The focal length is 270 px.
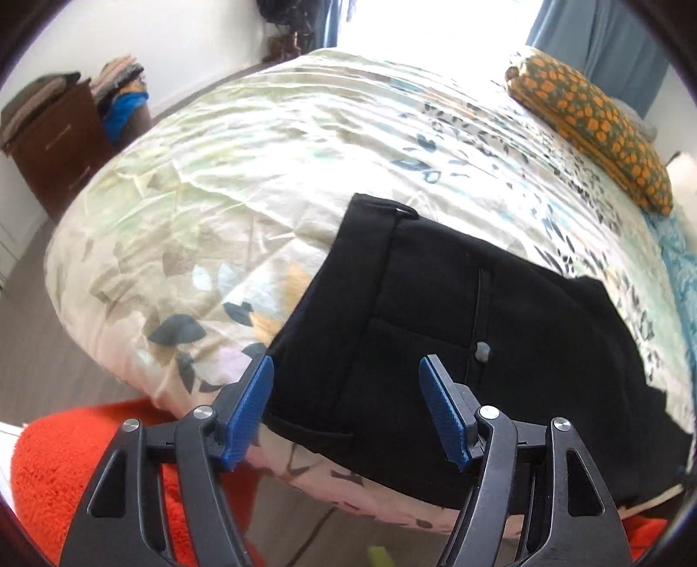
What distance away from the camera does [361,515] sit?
0.452 feet

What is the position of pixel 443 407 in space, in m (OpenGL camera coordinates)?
(0.034, -0.041, -0.083)

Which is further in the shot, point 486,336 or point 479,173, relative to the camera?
point 479,173

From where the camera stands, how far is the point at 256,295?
0.185m

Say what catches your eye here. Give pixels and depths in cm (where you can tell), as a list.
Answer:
- orange-and-green patterned pillow (597, 127)
- small pale button (482, 351): 16.0 cm
- bed (218, 183): 24.2 cm
- brown drawer chest (57, 148)

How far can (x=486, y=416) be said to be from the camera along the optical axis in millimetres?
69

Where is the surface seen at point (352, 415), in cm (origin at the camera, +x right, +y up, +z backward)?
(0.4, -7.1, -13.9)

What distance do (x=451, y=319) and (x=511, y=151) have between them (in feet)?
1.427

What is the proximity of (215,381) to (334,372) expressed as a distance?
75 mm

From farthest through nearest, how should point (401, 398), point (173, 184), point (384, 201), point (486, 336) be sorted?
point (173, 184), point (384, 201), point (486, 336), point (401, 398)

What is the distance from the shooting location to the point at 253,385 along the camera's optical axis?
0.294 feet

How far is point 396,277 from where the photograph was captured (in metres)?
0.179

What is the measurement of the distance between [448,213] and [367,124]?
201mm

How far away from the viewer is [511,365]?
15.8 cm

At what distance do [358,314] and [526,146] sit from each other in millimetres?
582

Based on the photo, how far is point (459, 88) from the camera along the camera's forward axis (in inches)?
22.34

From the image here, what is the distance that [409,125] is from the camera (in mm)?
366

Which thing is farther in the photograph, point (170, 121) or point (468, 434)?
point (170, 121)
